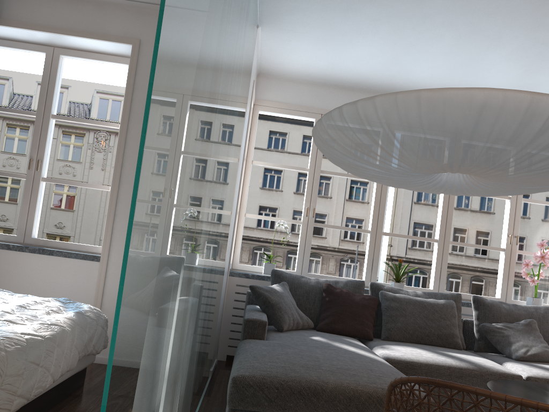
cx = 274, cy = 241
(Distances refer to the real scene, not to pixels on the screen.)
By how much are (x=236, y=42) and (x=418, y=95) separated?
94 centimetres

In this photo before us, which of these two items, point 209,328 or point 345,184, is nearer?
point 209,328

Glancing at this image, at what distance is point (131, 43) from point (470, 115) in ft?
9.60

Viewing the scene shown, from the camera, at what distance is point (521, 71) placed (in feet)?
13.0

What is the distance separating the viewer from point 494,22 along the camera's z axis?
3.30 m

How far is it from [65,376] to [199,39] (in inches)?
79.6

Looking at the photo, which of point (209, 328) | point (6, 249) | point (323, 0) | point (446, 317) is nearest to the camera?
point (209, 328)

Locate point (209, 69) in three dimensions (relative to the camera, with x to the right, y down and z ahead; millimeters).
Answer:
(-207, -551, 1517)

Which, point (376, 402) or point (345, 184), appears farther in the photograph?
point (345, 184)

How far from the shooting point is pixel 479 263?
164ft

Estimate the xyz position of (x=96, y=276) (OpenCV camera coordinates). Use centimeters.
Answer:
(-137, 26, 365)

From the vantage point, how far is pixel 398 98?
1819 millimetres

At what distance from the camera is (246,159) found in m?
4.69

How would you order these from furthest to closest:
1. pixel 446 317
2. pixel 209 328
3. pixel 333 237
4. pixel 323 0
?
pixel 333 237 → pixel 446 317 → pixel 323 0 → pixel 209 328

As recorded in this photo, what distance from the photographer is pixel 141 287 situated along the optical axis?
3.19 ft

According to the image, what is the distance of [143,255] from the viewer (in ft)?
3.13

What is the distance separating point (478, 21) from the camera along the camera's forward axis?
331 cm

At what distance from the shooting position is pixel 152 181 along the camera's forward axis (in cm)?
95

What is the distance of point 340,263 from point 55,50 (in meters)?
55.6

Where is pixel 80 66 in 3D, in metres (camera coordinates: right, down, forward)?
(-12.49, -11.26, 30.55)

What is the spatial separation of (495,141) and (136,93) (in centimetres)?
283

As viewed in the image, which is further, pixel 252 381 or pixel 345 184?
pixel 345 184

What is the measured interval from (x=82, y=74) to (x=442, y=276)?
103ft
